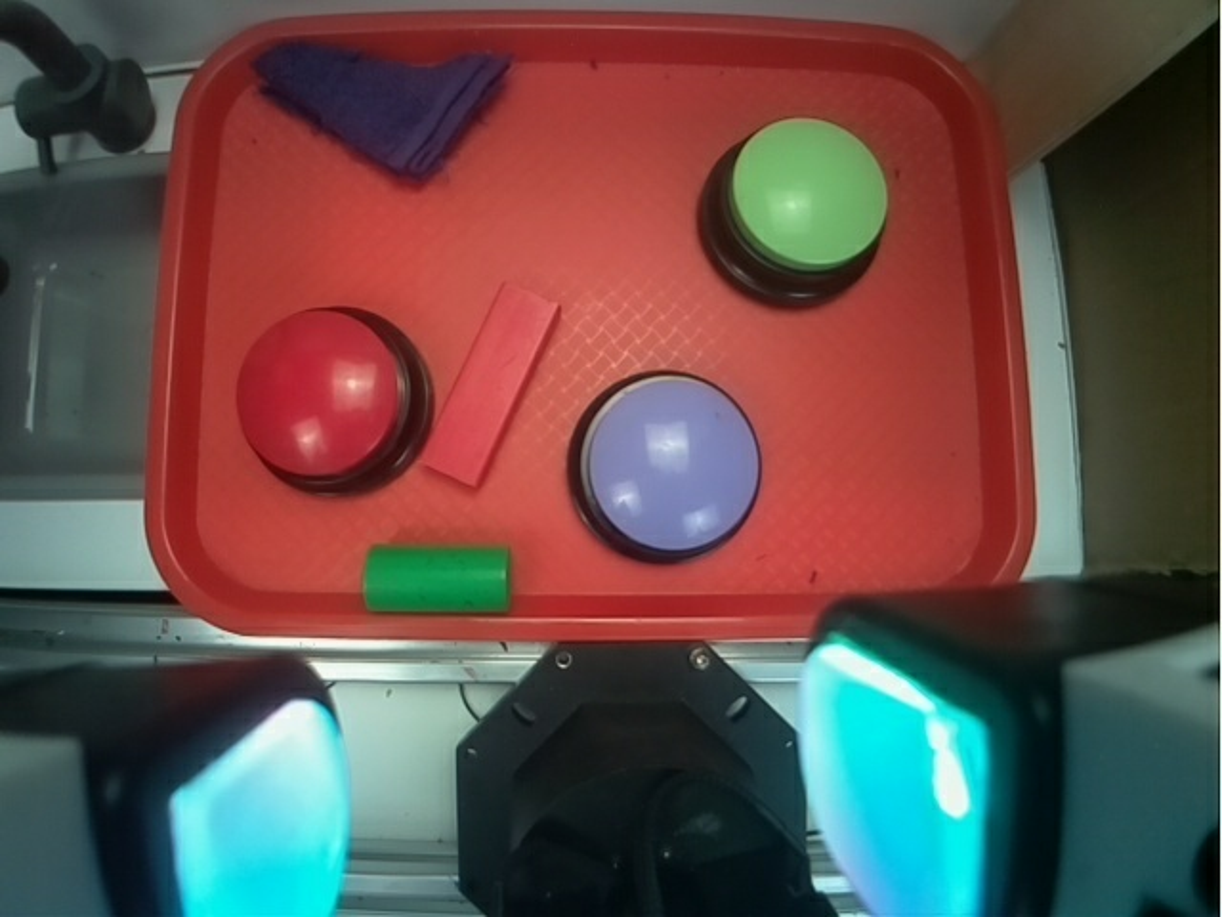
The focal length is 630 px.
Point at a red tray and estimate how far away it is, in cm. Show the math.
Location: (884, 396)
Edges: (157, 326), (1020, 326)
Size in the image = 1020 - 157 = 863 px
True size ~ 40.8 cm
Depth = focal length * true size / size in the image = 630 * 40.8 / 863 = 29.8 cm
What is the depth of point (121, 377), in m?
0.294
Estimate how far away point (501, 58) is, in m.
0.304
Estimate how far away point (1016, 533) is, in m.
0.288
